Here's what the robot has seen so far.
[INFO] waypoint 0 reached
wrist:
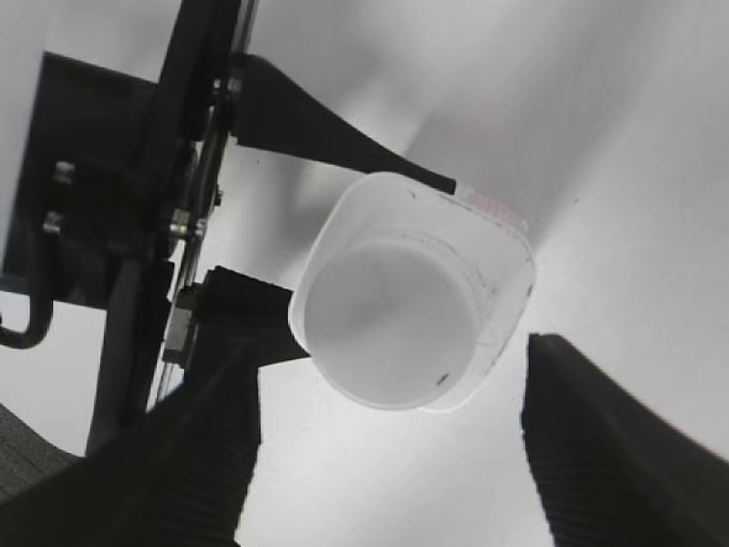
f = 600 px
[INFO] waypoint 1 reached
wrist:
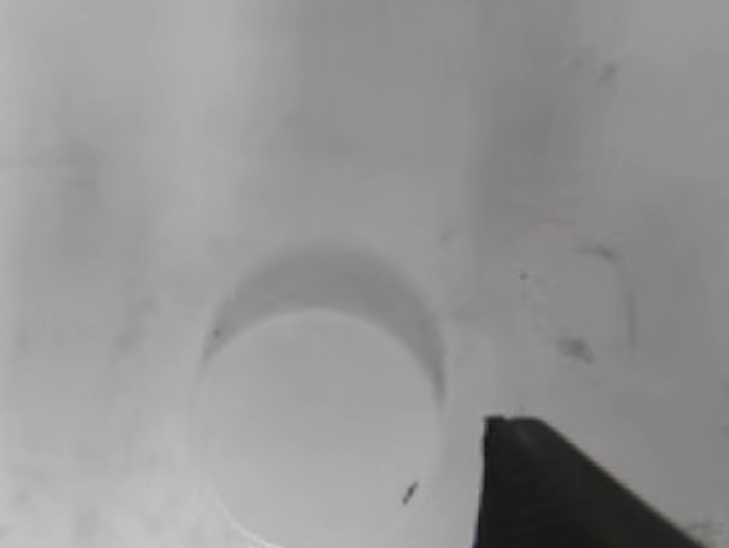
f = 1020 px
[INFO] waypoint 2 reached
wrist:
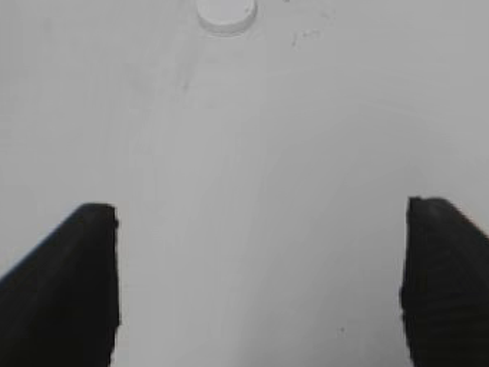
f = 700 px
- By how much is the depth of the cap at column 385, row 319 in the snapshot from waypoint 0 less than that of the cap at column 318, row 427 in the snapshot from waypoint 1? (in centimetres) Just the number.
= 2.9
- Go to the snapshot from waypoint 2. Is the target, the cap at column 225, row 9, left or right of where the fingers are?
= left
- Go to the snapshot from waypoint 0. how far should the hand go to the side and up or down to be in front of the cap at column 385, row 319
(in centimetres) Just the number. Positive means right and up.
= -0.1, 0.6
